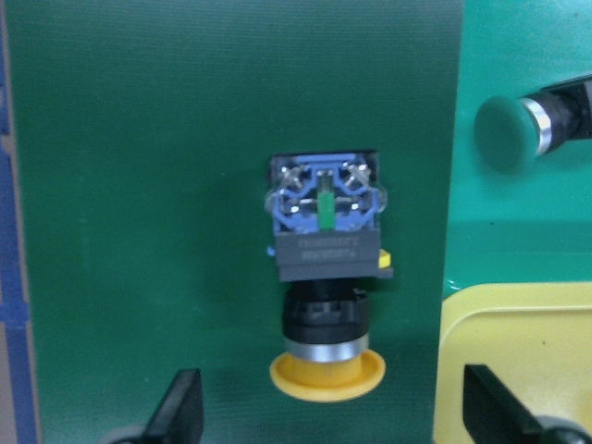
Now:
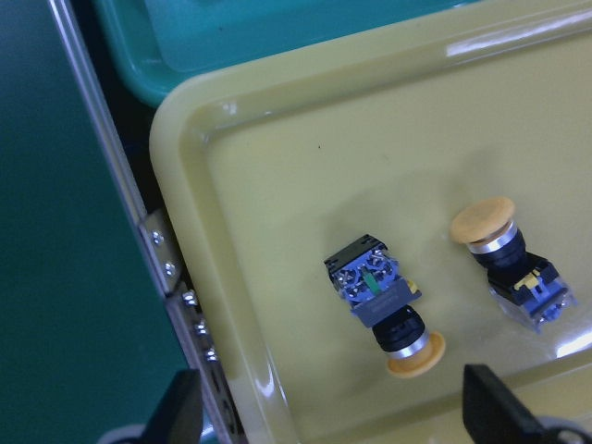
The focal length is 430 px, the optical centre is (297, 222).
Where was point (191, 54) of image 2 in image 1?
[459, 236]
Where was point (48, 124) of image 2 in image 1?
[401, 342]
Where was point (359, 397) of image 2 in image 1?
out of view
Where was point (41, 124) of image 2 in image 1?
[395, 340]
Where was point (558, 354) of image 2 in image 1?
out of view
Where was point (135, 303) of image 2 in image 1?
out of view
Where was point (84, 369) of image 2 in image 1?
out of view
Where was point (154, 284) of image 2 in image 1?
out of view
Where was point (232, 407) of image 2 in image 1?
out of view
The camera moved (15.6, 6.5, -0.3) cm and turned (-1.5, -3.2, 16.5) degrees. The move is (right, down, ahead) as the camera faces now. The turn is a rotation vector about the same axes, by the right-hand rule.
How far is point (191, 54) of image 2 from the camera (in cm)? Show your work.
Match in image 1: (459, 236)
Lens distortion: small
With the camera's turn undone = (459, 236) rotated by (1.5, 3.2, -16.5) degrees = (482, 174)
Parallax in x = 482 - 191 = 291 px
Pixels from centre = 482 - 297 = 185 px
Depth = (focal length * move right - pixels from centre * move ahead) / parallax = (430 * 15.6 - 185 * (-0.3)) / 291 = (6708 - (-55.5)) / 291 = 6763.5 / 291 = 23.2 cm
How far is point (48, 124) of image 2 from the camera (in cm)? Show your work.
Match in image 1: (401, 342)
Lens distortion: small
With the camera's turn undone = (401, 342) rotated by (1.5, 3.2, -16.5) degrees = (455, 294)
Parallax in x = 455 - 48 = 407 px
Pixels from centre = 455 - 297 = 158 px
Depth = (focal length * move right - pixels from centre * move ahead) / parallax = (430 * 15.6 - 158 * (-0.3)) / 407 = (6708 - (-47.4)) / 407 = 6755.4 / 407 = 16.6 cm
